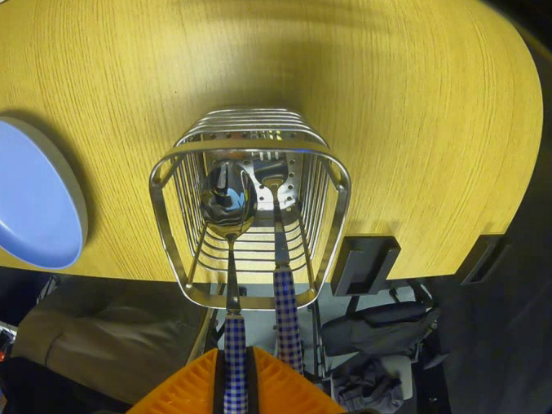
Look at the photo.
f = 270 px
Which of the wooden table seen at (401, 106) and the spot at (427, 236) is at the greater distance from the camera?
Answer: the spot at (427, 236)
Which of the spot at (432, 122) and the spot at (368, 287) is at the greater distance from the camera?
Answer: the spot at (368, 287)
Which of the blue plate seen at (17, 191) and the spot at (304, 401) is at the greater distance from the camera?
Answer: the blue plate seen at (17, 191)
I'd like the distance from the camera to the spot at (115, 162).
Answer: approx. 19.9 cm
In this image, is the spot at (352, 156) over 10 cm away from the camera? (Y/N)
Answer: Y
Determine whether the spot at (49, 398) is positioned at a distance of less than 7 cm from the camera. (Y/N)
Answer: N
